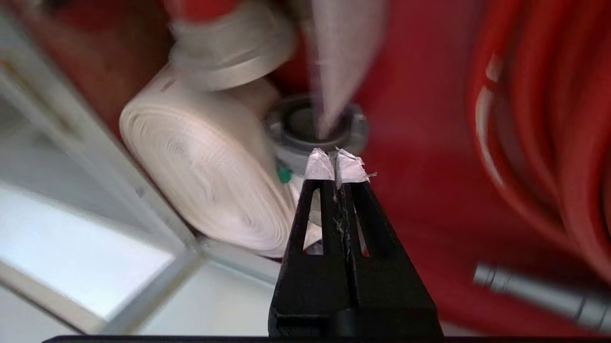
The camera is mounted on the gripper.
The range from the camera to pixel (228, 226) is 420 millimetres.
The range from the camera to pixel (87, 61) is 300 millimetres.
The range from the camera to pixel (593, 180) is 167 millimetres.
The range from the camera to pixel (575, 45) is 159 millimetres.
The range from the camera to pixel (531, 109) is 199 millimetres.
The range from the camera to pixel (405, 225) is 484 millimetres.
